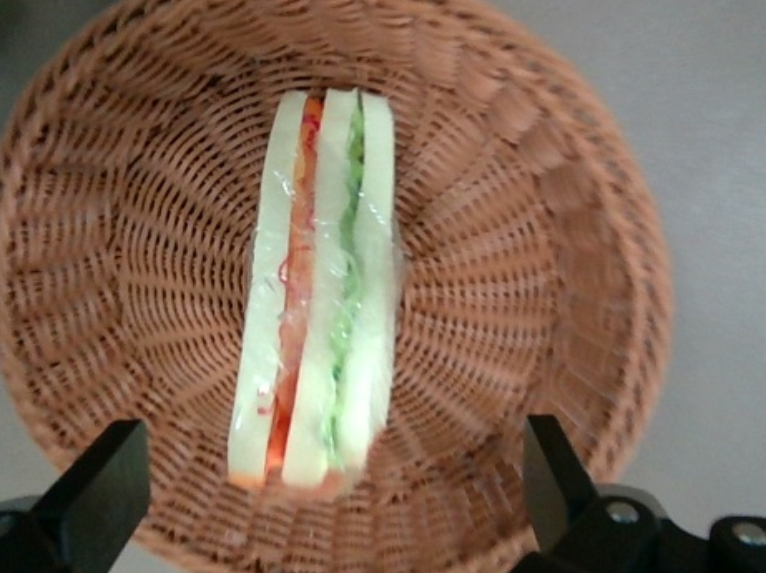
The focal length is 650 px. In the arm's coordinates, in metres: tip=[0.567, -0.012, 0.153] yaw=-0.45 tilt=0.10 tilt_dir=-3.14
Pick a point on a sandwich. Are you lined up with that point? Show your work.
Sandwich: at (319, 304)
Going straight down, the gripper lands at: (422, 263)
Error right in the image ≈ -0.027 m
Error up in the image ≈ 0.009 m, ignoring height (the point only appears below the landing spot because of the viewpoint)
Image right, in the arm's axes = (cos(yaw), sin(yaw)) = (cos(-0.45), sin(-0.45)) = (0.900, -0.435)
Image up, in the arm's axes = (-sin(yaw), cos(yaw)) = (0.435, 0.900)
Move = error right * image right + error up * image up = -0.027 * (0.900, -0.435) + 0.009 * (0.435, 0.900) = (-0.020, 0.020) m
Target = tip + move = (0.567, -0.012) + (-0.020, 0.020) = (0.547, 0.008) m
Length of the move = sqrt((-0.020)^2 + 0.020^2) = 0.028 m
Lined up (within 0.02 m)? 0.028 >= 0.02, so no
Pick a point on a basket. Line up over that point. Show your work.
Basket: at (535, 238)
Going straight down, the gripper lands at: (422, 263)
Error right in the image ≈ 0.052 m
Error up in the image ≈ 0.012 m
Image right, in the arm's axes = (cos(yaw), sin(yaw)) = (cos(-0.45), sin(-0.45)) = (0.900, -0.435)
Image up, in the arm's axes = (-sin(yaw), cos(yaw)) = (0.435, 0.900)
Move = error right * image right + error up * image up = 0.052 * (0.900, -0.435) + 0.012 * (0.435, 0.900) = (0.052, -0.012) m
Target = tip + move = (0.567, -0.012) + (0.052, -0.012) = (0.619, -0.024) m
Length of the move = sqrt(0.052^2 + (-0.012)^2) = 0.053 m
Lined up before the move (within 0.02 m)? 0.053 >= 0.02, so no
